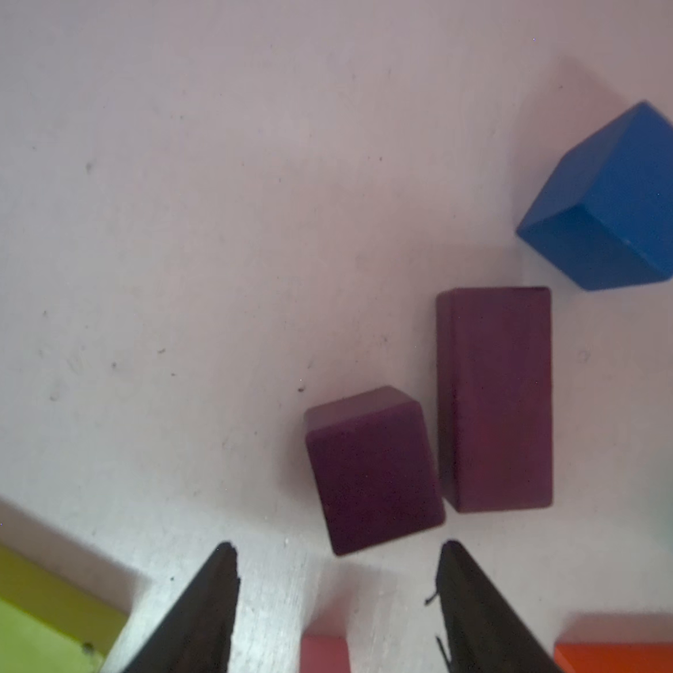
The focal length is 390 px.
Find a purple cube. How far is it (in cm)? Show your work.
Location: (373, 472)
Opposite edges: (315, 483), (432, 453)
Size in the image = √((432 − 315)² + (483 − 453)²) = 121 px
True size ≈ 2.9 cm
Distance = focal length × true size / size in the image = 390 × 2.9 / 121 = 9.3 cm
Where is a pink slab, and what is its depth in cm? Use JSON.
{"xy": [326, 662], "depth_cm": 11.3}
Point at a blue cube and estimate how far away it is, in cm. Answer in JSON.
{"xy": [627, 194], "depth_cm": 9.6}
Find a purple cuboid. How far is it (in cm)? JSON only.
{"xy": [492, 398], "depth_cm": 10.9}
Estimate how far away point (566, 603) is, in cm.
12.9
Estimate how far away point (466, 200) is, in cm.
12.3
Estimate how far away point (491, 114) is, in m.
0.123
